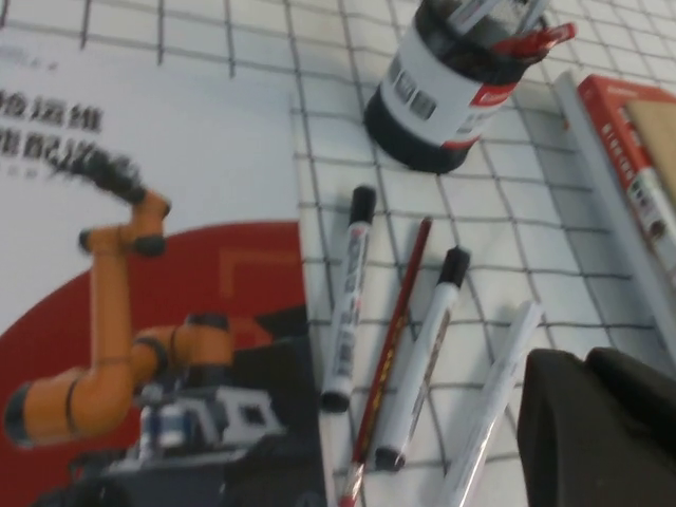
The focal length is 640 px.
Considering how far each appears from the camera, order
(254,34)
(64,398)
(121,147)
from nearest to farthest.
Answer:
(64,398) → (121,147) → (254,34)

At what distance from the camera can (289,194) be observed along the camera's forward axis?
0.393m

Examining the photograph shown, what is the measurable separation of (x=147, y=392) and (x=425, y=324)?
15.5 cm

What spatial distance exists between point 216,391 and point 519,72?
0.256 m

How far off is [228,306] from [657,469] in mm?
279

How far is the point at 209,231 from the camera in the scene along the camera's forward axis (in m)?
0.358

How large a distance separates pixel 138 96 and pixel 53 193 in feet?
0.305

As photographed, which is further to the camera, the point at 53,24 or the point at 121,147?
the point at 53,24

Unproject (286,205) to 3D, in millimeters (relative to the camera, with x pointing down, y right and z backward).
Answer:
(-35, -27, -387)

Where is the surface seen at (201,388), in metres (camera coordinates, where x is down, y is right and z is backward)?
(0.060, -0.062, -0.306)

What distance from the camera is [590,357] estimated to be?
0.358ft

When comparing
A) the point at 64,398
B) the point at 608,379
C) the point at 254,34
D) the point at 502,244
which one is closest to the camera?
the point at 608,379

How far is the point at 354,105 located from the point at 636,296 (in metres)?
0.239

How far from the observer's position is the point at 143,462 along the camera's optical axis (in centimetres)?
28.0

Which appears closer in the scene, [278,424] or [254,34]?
[278,424]

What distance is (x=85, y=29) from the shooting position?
41.7 cm

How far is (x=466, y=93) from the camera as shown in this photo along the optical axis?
39.4cm

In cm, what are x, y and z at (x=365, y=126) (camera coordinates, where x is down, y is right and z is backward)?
(-9.7, 2.5, -45.5)

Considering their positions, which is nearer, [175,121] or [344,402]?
[344,402]

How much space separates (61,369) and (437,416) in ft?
0.620

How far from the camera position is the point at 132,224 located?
34.4 cm

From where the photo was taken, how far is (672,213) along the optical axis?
0.427m

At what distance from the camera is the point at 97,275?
32.1 cm
